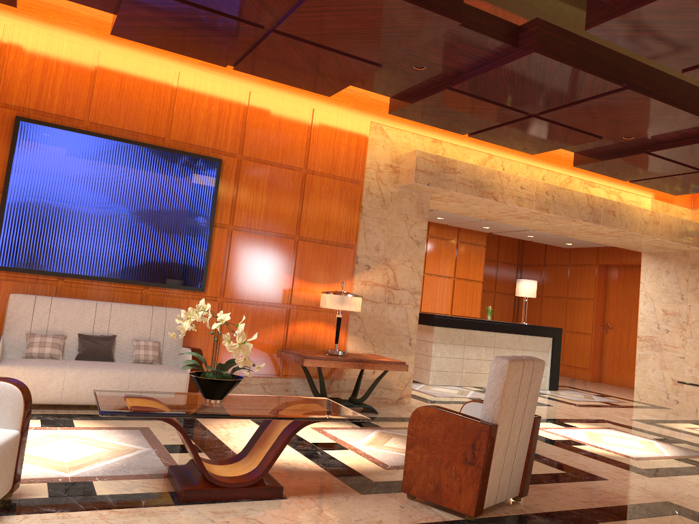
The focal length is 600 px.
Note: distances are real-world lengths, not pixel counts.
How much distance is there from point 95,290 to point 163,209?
1054 mm

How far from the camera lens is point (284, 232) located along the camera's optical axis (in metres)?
6.98

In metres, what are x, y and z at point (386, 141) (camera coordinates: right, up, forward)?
(0.47, 1.23, 7.74)

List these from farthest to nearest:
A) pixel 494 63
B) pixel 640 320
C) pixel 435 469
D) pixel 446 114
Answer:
pixel 640 320 > pixel 446 114 > pixel 494 63 > pixel 435 469

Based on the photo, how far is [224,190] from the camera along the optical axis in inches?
262

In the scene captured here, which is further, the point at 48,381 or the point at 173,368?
the point at 173,368

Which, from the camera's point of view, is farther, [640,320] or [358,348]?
[640,320]

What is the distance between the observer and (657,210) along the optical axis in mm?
10266

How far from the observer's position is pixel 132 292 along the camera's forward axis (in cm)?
618

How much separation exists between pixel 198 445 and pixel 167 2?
3352 millimetres

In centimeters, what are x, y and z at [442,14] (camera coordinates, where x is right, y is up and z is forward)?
(67, 160, 432)

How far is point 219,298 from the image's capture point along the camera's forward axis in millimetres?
6602

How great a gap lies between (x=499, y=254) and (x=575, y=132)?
9456 mm

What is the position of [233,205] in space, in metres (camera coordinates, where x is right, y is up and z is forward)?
(-1.29, 0.36, 6.72)

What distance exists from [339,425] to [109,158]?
3.49m

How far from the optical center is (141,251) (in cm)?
617

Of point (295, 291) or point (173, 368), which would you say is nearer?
point (173, 368)

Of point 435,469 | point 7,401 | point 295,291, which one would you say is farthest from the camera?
point 295,291

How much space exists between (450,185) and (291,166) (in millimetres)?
2098

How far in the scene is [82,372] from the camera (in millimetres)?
5238

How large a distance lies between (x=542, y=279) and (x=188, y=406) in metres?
13.2

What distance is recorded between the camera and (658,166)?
7.52 metres

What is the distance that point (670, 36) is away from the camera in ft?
14.0
